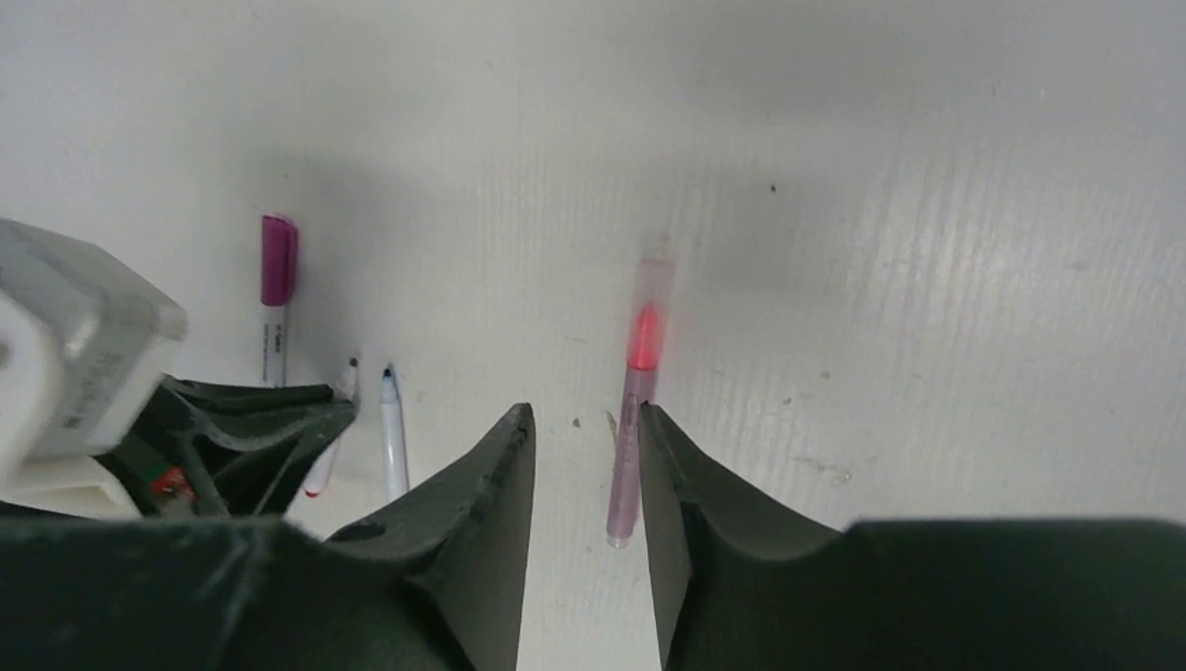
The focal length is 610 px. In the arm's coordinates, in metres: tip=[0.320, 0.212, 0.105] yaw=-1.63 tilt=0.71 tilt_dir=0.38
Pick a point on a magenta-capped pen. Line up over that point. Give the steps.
Magenta-capped pen: at (277, 264)
Spot straight below the gripper: (672, 333)
Gap right in the image ~ -0.187 m
Gap up in the image ~ 0.020 m
Image right, in the arm's axes = (cos(yaw), sin(yaw)) = (cos(-1.63), sin(-1.63)) = (-0.059, -0.998)
Image up, in the arm's axes = (-sin(yaw), cos(yaw)) = (0.998, -0.059)
Move = gap right * image right + gap up * image up = -0.187 * (-0.059, -0.998) + 0.020 * (0.998, -0.059) = (0.031, 0.185) m
Goal = tip + move = (0.320, 0.212) + (0.031, 0.185) = (0.351, 0.397) m
Distance to move = sqrt(0.031**2 + 0.185**2) = 0.188 m
Lined up to begin with (within 0.02 m)? 0.188 >= 0.02, so no
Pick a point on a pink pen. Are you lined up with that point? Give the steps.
Pink pen: at (656, 271)
Spot straight below the gripper: (672, 333)
Gap right in the image ~ -0.007 m
Gap up in the image ~ 0.023 m
Image right, in the arm's axes = (cos(yaw), sin(yaw)) = (cos(-1.63), sin(-1.63)) = (-0.059, -0.998)
Image up, in the arm's axes = (-sin(yaw), cos(yaw)) = (0.998, -0.059)
Move = gap right * image right + gap up * image up = -0.007 * (-0.059, -0.998) + 0.023 * (0.998, -0.059) = (0.023, 0.006) m
Goal = tip + move = (0.320, 0.212) + (0.023, 0.006) = (0.343, 0.218) m
Distance to move = sqrt(0.023**2 + 0.006**2) = 0.024 m
Lined up (within 0.02 m)? 0.024 >= 0.02, so no
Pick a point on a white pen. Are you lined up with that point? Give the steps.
White pen: at (389, 399)
Spot straight below the gripper: (672, 333)
Gap right in the image ~ -0.134 m
Gap up in the image ~ -0.042 m
Image right, in the arm's axes = (cos(yaw), sin(yaw)) = (cos(-1.63), sin(-1.63)) = (-0.059, -0.998)
Image up, in the arm's axes = (-sin(yaw), cos(yaw)) = (0.998, -0.059)
Move = gap right * image right + gap up * image up = -0.134 * (-0.059, -0.998) + (-0.042) * (0.998, -0.059) = (-0.034, 0.136) m
Goal = tip + move = (0.320, 0.212) + (-0.034, 0.136) = (0.286, 0.348) m
Distance to move = sqrt((-0.034)**2 + 0.136**2) = 0.140 m
Lined up (within 0.02 m)? 0.140 >= 0.02, so no
